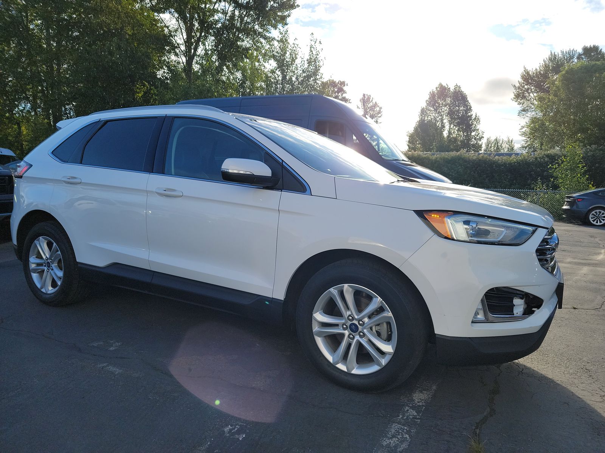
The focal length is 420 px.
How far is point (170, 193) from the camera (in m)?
2.83
